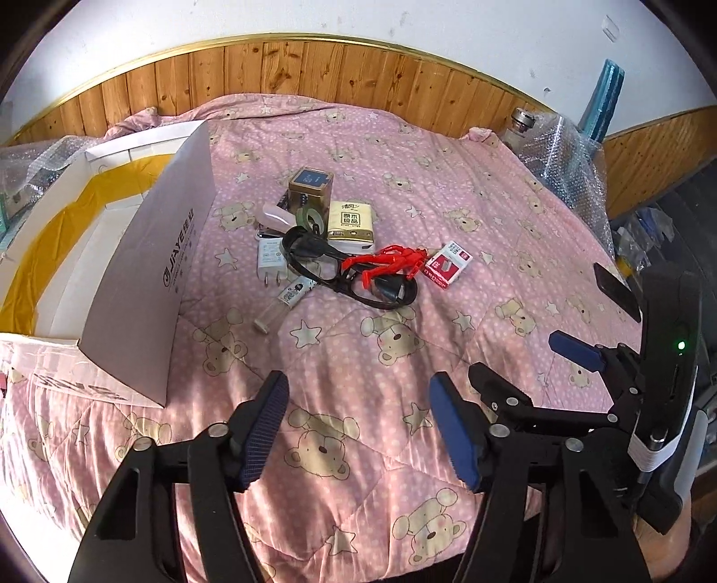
1. camera distance: the spot at pixel [259, 158] less than the spot at pixel [367, 263]?
No.
2. Please determine how far apart the spot at pixel [367, 263] and the spot at pixel [471, 259] are. I need it in centimeters. Leave out the unit.
16.2
3. Out of the spot at pixel [214, 319] and the spot at pixel [213, 504], which one is the farther away?
spot at pixel [214, 319]
4. Could you figure out which of the spot at pixel [163, 197] and the spot at pixel [427, 217] is farther away?
spot at pixel [427, 217]
